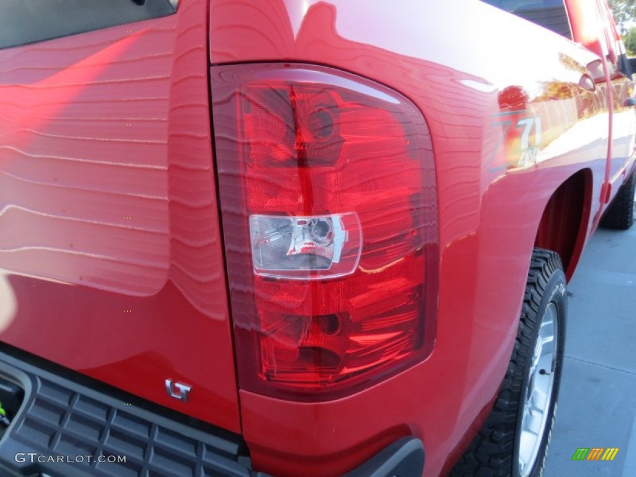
the z71 badge @ 515,140 distance from lens = 2.23 m.
